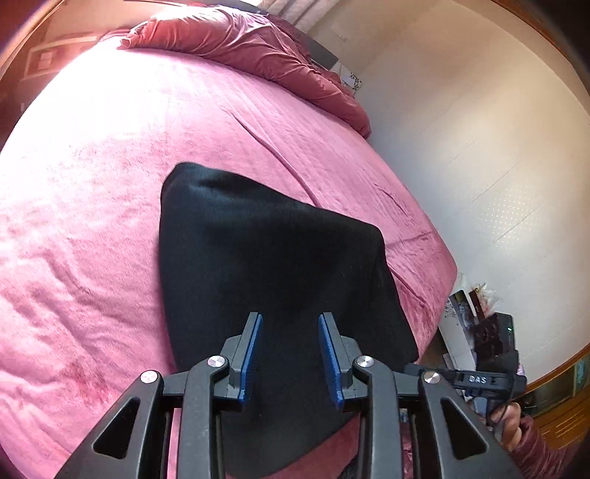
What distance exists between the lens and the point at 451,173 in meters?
1.480

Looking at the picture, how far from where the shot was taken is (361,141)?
120.3 centimetres

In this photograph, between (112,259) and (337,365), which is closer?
(337,365)

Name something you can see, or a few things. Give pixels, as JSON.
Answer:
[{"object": "folded black pants", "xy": [273, 265]}]

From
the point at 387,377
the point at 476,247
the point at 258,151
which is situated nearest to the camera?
the point at 387,377

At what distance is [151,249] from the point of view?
194mm

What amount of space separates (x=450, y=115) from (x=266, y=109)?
1.895m

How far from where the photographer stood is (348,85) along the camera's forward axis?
181.5 cm

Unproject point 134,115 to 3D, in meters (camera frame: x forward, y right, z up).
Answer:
(0.262, -0.265, 0.243)

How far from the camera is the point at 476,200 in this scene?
4.465 feet

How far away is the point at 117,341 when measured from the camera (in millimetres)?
134

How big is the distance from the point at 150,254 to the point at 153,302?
0.163ft

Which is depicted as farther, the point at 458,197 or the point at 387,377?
the point at 458,197

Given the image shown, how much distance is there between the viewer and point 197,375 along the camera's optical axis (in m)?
0.067

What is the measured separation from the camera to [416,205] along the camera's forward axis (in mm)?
1156

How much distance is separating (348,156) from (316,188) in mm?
421

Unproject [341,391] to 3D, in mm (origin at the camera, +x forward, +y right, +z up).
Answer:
(67, 18, -46)

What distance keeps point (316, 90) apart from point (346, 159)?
2.088 feet
